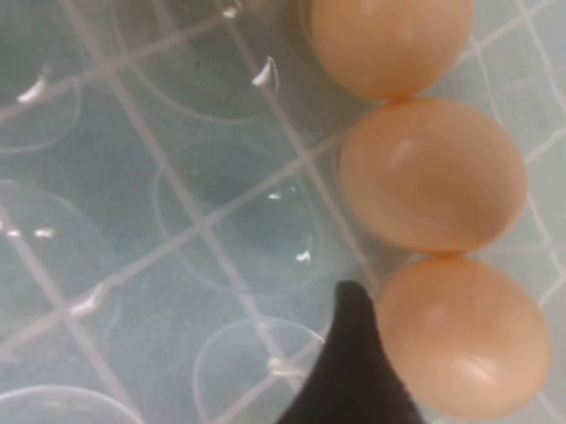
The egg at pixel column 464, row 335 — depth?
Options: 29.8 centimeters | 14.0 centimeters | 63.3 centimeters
14.0 centimeters
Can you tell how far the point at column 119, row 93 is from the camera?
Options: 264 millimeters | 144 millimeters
144 millimeters
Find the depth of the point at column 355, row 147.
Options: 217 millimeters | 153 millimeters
153 millimeters
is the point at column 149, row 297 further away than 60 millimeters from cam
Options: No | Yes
Yes
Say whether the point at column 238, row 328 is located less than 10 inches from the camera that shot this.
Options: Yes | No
Yes
